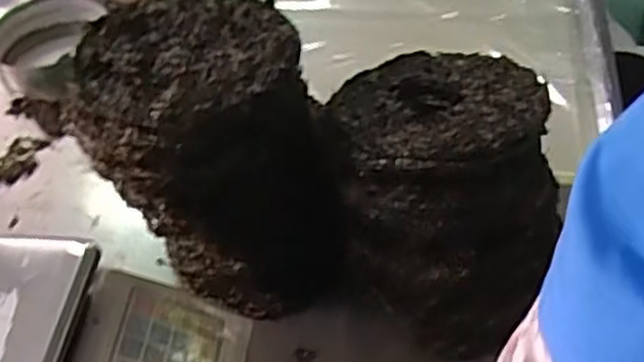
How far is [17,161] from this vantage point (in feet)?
3.432

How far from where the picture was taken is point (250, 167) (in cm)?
66.6

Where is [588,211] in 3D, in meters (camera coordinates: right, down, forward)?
(0.116, 0.013, 0.323)

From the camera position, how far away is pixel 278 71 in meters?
0.638

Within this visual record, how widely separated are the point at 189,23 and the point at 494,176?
310 millimetres

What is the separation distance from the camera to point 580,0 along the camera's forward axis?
1348 millimetres

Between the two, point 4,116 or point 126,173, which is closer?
point 126,173

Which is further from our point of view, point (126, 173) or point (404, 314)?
point (404, 314)

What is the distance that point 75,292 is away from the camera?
0.518 metres

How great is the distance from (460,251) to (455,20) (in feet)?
2.340

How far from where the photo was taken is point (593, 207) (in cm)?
32.0

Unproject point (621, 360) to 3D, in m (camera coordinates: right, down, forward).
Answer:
(0.125, 0.075, 0.307)

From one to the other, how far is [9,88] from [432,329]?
76.1 cm

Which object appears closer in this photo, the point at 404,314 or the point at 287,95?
the point at 287,95

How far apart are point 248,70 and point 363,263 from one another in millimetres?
239

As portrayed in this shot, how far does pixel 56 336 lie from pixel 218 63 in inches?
10.56

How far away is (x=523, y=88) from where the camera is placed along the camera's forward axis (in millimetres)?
699

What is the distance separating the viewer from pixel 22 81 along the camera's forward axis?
113.9 centimetres

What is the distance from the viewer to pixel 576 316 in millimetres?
322

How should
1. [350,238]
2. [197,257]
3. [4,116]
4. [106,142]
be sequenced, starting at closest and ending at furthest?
[106,142] → [350,238] → [197,257] → [4,116]

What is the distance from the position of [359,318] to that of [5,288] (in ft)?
1.292

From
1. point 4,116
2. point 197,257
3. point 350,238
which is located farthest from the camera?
point 4,116

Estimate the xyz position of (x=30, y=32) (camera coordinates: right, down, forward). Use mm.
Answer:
(-469, -240, 1216)
